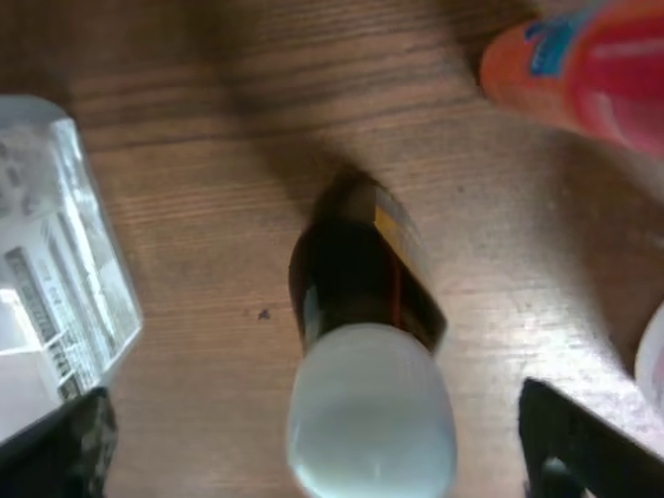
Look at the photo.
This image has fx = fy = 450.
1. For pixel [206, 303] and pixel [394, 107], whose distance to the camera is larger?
Looking at pixel [206, 303] and pixel [394, 107], the one further back is pixel [206, 303].
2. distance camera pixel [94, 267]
The distance between the lens and pixel [94, 267] is 15.5 centimetres.
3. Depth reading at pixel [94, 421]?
From the viewpoint of this photo, pixel [94, 421] is 8.3 centimetres away.
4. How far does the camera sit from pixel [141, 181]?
The distance between the lens and pixel [141, 181] is 17.7 centimetres.
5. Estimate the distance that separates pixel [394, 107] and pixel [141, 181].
The 3D distance between pixel [394, 107] and pixel [141, 181] comes to 10.3 centimetres.
